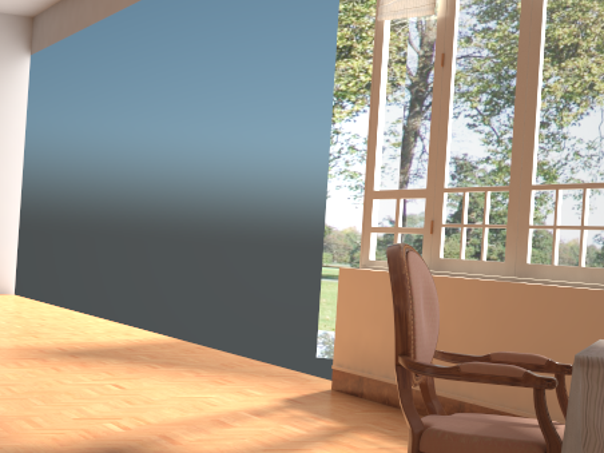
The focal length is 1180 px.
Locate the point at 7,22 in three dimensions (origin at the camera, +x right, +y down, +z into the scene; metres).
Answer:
(-4.20, -2.91, 16.95)

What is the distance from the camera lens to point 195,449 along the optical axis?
512cm

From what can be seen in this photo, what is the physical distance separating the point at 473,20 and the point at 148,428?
9.83ft

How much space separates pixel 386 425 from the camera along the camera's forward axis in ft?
20.4

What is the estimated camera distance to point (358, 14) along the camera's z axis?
1402 centimetres

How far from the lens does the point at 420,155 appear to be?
7248 millimetres

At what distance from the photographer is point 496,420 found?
3.45 meters

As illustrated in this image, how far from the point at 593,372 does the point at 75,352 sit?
6.76 metres

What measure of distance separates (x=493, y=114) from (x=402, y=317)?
3542 mm

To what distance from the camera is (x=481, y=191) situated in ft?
21.7

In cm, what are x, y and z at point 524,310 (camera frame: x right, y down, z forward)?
(112, 42, 595)

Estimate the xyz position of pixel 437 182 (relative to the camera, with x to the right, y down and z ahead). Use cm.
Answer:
(80, -26, 703)

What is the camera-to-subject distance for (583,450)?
2.87 m

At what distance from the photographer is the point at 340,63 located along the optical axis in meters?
14.1

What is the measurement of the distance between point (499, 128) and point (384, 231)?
1299mm

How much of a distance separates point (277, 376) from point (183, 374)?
0.70 m

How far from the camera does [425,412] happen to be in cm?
670
